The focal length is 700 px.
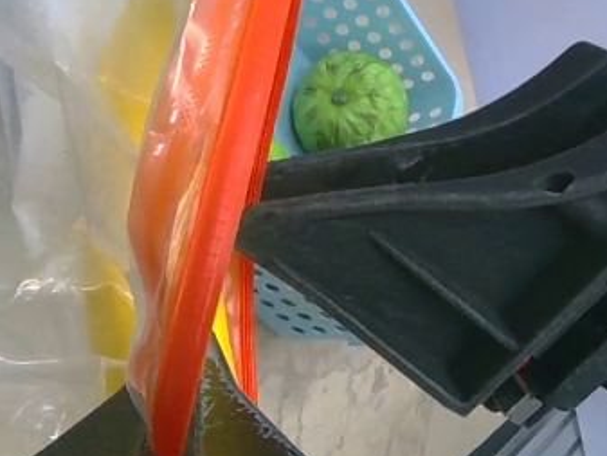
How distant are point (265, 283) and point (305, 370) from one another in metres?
0.100

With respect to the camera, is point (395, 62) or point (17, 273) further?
point (395, 62)

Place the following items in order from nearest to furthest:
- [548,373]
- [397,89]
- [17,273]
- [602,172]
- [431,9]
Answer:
[602,172] < [548,373] < [17,273] < [397,89] < [431,9]

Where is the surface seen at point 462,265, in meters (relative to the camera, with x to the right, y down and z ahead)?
(0.040, 0.010, 0.185)

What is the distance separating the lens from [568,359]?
19.3 centimetres

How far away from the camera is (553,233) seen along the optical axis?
0.182 metres

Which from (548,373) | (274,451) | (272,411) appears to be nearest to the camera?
(274,451)

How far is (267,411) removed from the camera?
0.412 m

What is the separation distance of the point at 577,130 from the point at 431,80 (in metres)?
0.283

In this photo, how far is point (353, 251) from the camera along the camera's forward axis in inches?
7.29

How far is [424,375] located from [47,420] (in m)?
0.185

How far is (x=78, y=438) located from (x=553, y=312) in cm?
13.1

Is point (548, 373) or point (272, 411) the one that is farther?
point (272, 411)

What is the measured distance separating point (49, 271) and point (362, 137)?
0.216 m

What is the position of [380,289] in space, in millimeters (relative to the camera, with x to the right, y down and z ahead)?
(20, 16, 189)

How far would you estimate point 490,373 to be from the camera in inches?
7.40

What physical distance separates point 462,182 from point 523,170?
0.015m

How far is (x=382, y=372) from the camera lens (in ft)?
1.686

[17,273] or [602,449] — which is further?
[602,449]

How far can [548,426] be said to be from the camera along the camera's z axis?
72.6 centimetres

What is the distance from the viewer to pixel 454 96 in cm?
48.4

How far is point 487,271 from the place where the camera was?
18.5 centimetres

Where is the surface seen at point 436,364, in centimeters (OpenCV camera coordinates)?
(3.5, 3.7, 19.2)
